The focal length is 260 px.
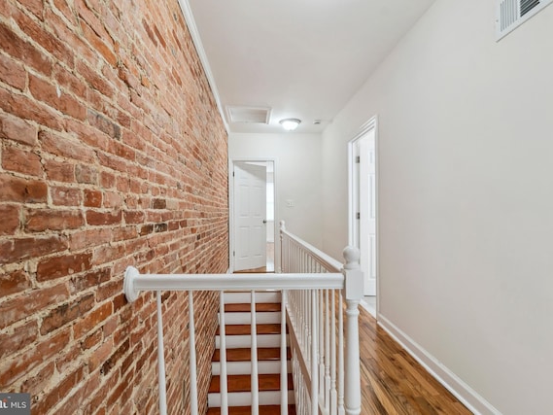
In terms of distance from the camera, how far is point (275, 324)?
10.6 ft

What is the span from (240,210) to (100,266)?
12.9 feet

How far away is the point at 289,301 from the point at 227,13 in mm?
2612

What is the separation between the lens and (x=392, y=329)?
2404 millimetres

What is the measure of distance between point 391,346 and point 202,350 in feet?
5.31

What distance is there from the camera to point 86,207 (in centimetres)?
77

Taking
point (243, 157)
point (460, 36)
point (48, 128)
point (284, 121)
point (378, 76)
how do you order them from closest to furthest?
point (48, 128), point (460, 36), point (378, 76), point (284, 121), point (243, 157)

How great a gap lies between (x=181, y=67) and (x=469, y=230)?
211 centimetres

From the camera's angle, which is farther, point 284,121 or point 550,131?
point 284,121

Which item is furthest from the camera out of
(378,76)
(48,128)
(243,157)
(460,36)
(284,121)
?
(243,157)

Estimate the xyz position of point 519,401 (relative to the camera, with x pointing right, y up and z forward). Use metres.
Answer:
(1.18, -0.95, 1.28)

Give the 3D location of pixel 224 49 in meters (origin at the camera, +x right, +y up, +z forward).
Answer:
(-0.48, 1.45, 2.38)

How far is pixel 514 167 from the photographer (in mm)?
1334

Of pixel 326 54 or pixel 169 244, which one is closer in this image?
pixel 169 244

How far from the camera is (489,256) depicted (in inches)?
57.9

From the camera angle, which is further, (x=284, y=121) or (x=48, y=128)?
(x=284, y=121)

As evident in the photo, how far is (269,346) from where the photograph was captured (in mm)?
3011

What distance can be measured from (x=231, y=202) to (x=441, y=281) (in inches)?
137

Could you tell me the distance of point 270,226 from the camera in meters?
9.87

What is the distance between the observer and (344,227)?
3780 mm

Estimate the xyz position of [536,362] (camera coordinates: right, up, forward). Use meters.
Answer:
(1.20, -0.71, 1.21)

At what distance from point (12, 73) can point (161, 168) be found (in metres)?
0.82

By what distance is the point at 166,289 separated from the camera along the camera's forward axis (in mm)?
1028
